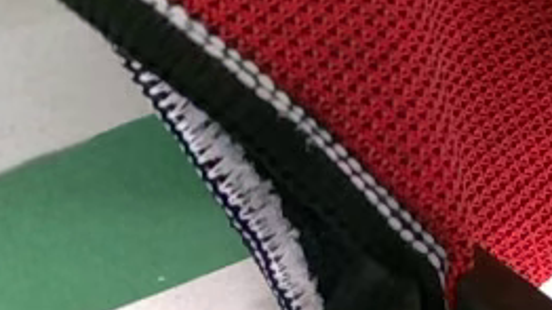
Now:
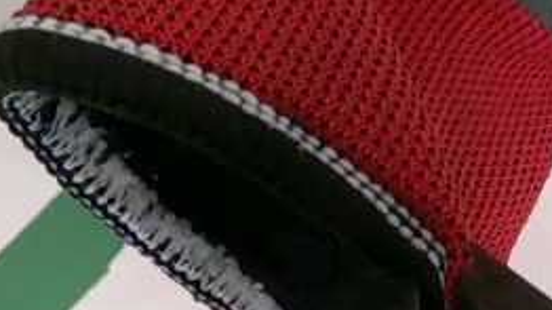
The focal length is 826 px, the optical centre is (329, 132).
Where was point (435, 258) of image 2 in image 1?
on the gripper
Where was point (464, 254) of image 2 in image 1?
on the gripper
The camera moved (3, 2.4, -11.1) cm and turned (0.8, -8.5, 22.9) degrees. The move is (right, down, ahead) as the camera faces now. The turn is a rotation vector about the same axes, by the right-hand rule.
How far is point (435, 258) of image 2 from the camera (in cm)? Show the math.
Same point in image 1: it moves with the camera, so can't triangulate
Depth by eye ≈ 9.3 cm
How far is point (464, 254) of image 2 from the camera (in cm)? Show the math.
Same point in image 1: it moves with the camera, so can't triangulate
Depth by eye ≈ 9.6 cm
